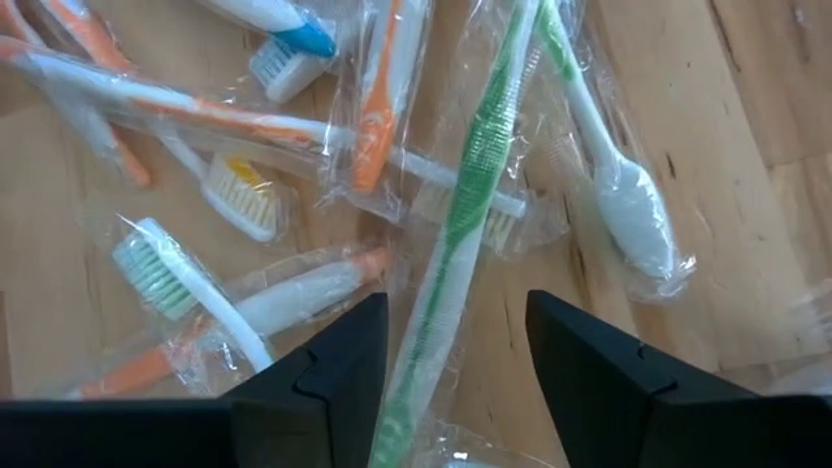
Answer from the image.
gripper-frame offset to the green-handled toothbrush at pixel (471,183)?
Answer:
Right 0.1 in, then up 1.1 in, then forward 0.5 in
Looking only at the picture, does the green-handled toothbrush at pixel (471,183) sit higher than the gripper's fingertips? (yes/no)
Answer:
Yes
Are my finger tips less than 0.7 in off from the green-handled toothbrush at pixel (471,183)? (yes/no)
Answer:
No
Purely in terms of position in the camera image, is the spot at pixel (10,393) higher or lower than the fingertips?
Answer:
Lower
